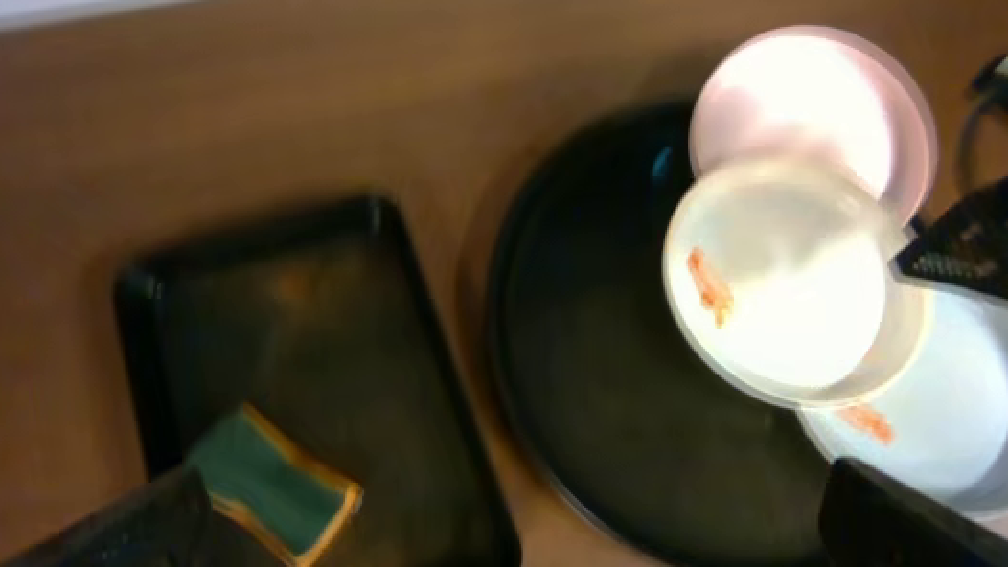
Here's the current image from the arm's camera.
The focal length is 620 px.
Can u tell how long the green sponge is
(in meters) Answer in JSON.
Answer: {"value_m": 0.098}
